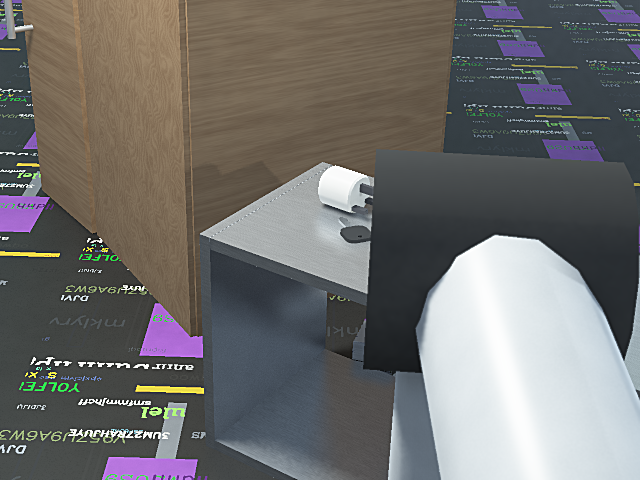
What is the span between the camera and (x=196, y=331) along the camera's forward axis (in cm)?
122.3

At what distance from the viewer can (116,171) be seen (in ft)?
4.308

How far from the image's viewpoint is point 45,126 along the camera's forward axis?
58.19 inches

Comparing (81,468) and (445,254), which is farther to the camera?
(81,468)

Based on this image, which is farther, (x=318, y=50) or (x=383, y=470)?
(x=318, y=50)

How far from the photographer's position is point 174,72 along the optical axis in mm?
1083

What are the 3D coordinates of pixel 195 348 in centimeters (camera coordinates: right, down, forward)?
(-14.5, 12.7, 120.2)

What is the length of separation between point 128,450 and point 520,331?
2.356ft

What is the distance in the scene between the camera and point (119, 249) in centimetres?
137.5

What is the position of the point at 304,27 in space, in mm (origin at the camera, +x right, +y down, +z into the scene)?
(-17, -231, 1123)

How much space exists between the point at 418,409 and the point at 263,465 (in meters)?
0.533

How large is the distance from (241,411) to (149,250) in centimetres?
29.6

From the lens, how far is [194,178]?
1.128m

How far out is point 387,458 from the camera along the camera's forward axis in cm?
102.1

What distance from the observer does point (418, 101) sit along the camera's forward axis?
1256 mm

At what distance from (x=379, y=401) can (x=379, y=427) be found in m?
0.044

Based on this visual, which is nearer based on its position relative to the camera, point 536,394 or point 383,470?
point 536,394
